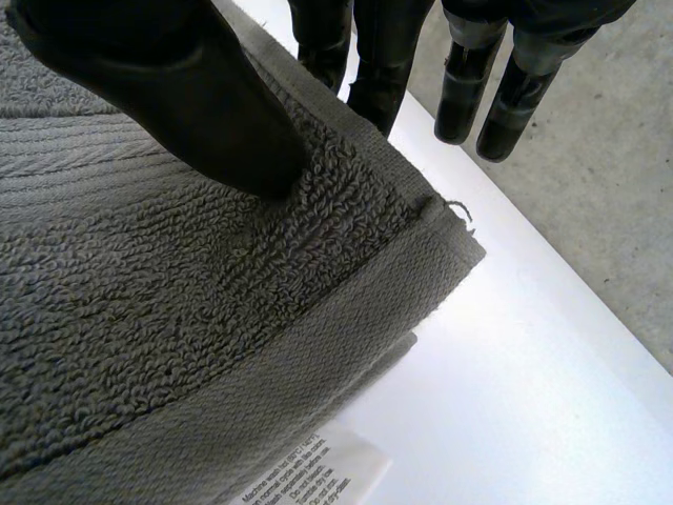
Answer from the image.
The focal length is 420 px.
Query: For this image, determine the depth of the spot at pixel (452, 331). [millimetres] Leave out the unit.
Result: 267
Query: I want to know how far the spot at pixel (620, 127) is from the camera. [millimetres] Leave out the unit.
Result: 436
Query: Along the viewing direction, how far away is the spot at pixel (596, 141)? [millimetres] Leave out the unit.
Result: 451
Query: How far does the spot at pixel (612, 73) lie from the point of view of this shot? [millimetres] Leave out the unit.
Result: 434
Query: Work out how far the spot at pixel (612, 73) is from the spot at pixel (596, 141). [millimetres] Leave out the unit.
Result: 70
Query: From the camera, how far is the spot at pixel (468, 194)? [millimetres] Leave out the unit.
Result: 432
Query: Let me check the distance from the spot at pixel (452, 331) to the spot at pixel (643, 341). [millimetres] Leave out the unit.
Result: 327
